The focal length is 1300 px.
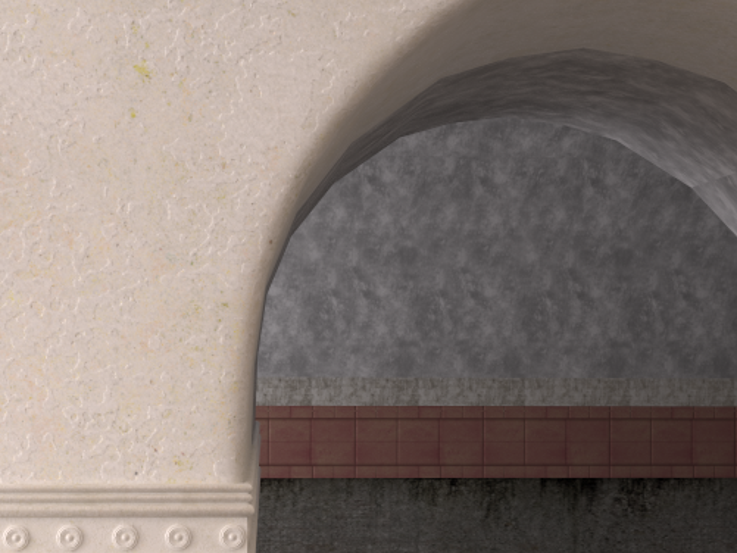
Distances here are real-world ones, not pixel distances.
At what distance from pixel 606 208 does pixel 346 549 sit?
3.97 metres

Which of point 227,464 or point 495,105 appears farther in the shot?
point 495,105

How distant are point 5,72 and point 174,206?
61 centimetres

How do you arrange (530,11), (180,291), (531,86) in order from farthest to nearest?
1. (531,86)
2. (530,11)
3. (180,291)

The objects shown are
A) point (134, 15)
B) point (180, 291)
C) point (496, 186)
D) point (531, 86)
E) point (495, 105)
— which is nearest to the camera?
point (134, 15)

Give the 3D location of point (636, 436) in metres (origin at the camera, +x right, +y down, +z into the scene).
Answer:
(2.52, 1.50, 12.33)

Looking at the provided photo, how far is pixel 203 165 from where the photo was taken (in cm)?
379

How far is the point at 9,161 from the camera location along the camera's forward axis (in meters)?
3.75

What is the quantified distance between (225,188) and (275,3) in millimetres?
560

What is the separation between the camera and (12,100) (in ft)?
12.1

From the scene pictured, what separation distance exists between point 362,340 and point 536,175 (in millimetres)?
2201

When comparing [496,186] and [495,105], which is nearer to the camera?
[495,105]

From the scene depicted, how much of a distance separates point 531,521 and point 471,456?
0.86 m

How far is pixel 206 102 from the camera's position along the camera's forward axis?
147 inches

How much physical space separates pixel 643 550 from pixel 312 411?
3420 mm

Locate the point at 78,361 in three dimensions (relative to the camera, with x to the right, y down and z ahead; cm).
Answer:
(-87, 25, 388)

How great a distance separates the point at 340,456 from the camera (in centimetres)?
1211

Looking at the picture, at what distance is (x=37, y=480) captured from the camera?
153 inches

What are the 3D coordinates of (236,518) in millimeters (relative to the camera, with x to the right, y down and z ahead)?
(-401, 732, 3928)

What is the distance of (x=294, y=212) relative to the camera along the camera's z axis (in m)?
4.85

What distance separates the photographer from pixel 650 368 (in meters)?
12.3

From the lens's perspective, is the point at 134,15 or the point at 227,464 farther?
the point at 227,464

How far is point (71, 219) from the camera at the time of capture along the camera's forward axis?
381 centimetres
